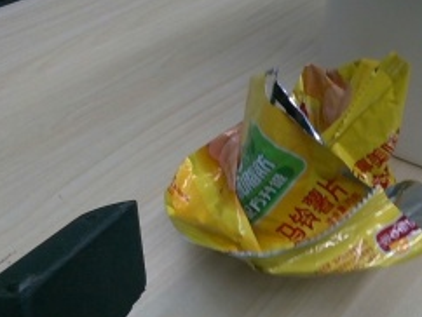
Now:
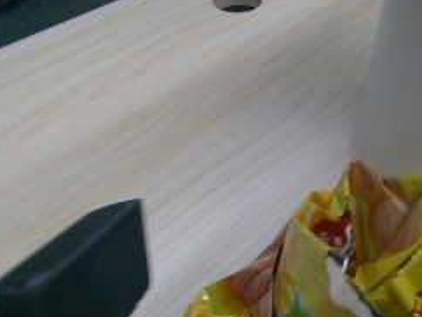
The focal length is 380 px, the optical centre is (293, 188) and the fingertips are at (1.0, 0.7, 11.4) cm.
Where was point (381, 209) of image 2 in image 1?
[326, 98]
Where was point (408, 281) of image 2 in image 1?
[345, 149]
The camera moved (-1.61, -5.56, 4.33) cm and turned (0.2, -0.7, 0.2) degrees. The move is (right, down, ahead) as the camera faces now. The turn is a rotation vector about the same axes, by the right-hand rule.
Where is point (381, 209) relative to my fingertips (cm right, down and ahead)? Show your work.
Same point in image 1: (326, 98)
Lens distortion: small
With the camera's turn undone = (326, 98) rotated by (-0.2, 0.7, -0.2) degrees = (330, 99)
Disparity in y = 99 − 209 = -110 px
Pixels from centre = 99 − 188 = -89 px
Depth = (focal length × move down − pixels from centre × move ahead) ÷ disparity = (380 × (-5.56) − (-89) × 4.33) ÷ (-110) = (-2112.8 − (-385.37)) ÷ (-110) = -1727.43 ÷ (-110) = 15.7 cm
Right of the camera = (x − centre x) × depth ÷ focal length = (381 − 293) × 15.7 ÷ 380 = 3.6 cm
Down from the camera = (y − centre y) × depth ÷ focal length = (209 − 188) × 15.7 ÷ 380 = 0.9 cm
From the fingertips = (right, down, depth) − fingertips = (3.6, 0.9, 15.7) − (1.0, 0.7, 11.4) = (2.6, 0.2, 4.3) cm
Would closing now pinch that exact spot? no
